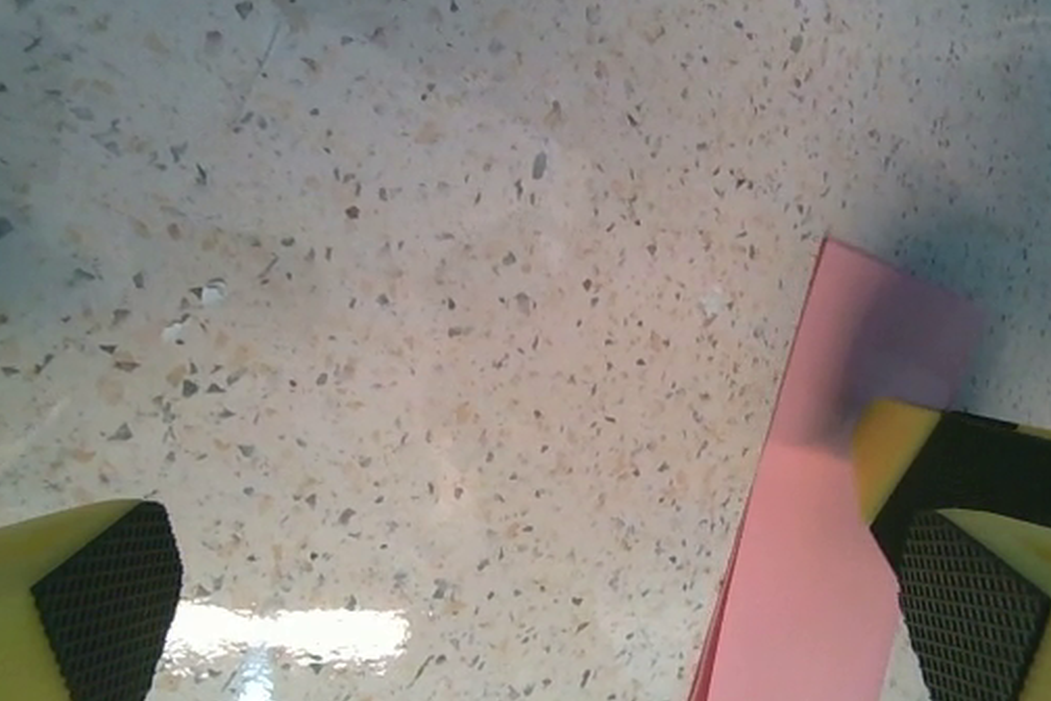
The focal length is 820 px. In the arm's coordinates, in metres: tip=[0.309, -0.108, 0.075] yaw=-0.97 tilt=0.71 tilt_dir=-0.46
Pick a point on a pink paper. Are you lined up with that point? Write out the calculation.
Pink paper: at (803, 631)
Spot straight below the gripper: (319, 390)
Error right in the picture ≈ 0.150 m
Error up in the picture ≈ -0.106 m
Picture right, in the arm's axes = (cos(yaw), sin(yaw)) = (cos(-0.97), sin(-0.97)) = (0.565, -0.825)
Picture up, in the arm's axes = (-sin(yaw), cos(yaw)) = (0.825, 0.565)
Move = error right × picture right + error up × picture up = 0.150 × (0.565, -0.825) + (-0.106) × (0.825, 0.565) = (-0.003, -0.184) m
Target = tip + move = (0.309, -0.108) + (-0.003, -0.184) = (0.306, -0.292) m
Distance to move = √((-0.003)² + (-0.184)²) = 0.184 m
Lined up (within 0.02 m)? 0.184 ≥ 0.02, so no
